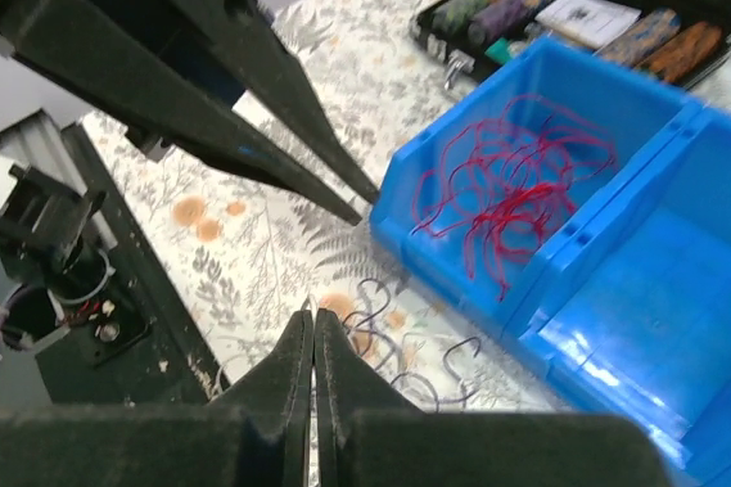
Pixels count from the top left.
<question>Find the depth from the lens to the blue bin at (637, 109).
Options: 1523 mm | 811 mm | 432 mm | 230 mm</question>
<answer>432 mm</answer>
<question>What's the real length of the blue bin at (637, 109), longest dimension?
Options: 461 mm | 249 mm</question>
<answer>249 mm</answer>
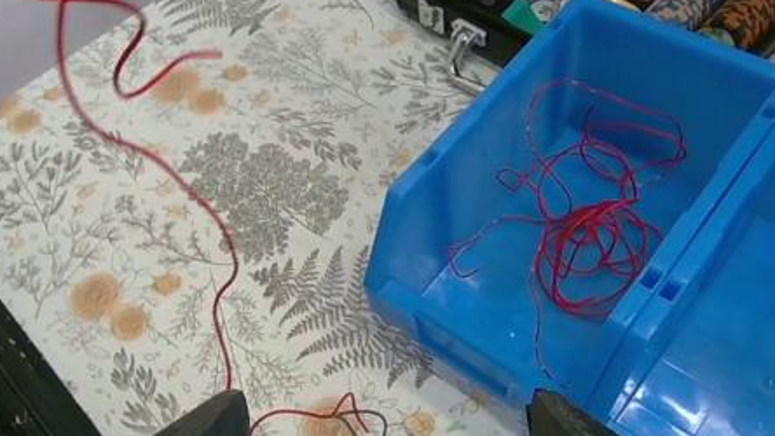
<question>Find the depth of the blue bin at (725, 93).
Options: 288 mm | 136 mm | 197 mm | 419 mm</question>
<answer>419 mm</answer>
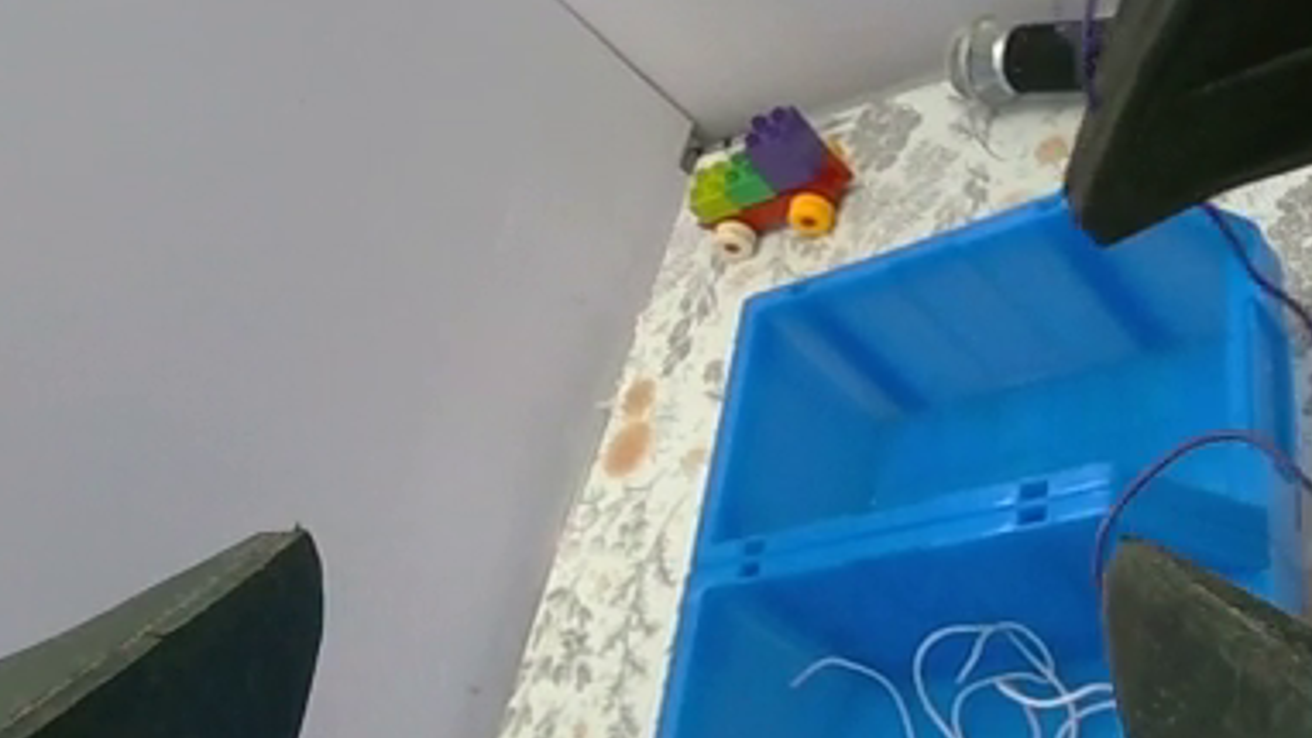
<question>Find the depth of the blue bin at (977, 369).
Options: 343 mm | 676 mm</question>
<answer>676 mm</answer>
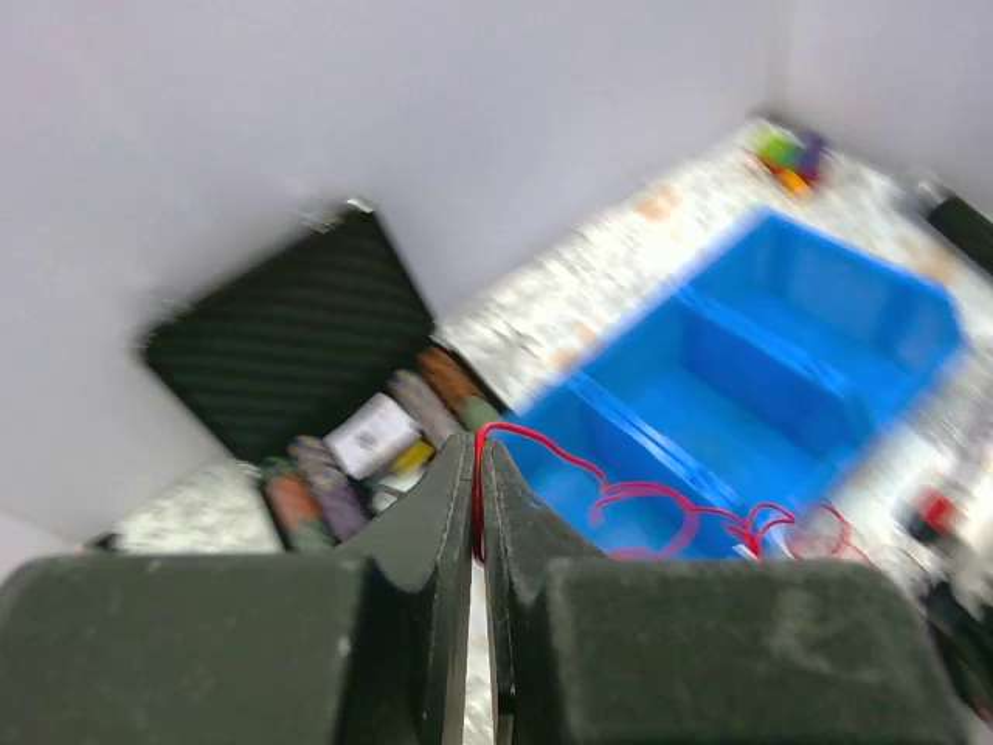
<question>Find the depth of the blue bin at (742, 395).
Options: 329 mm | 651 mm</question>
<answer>651 mm</answer>
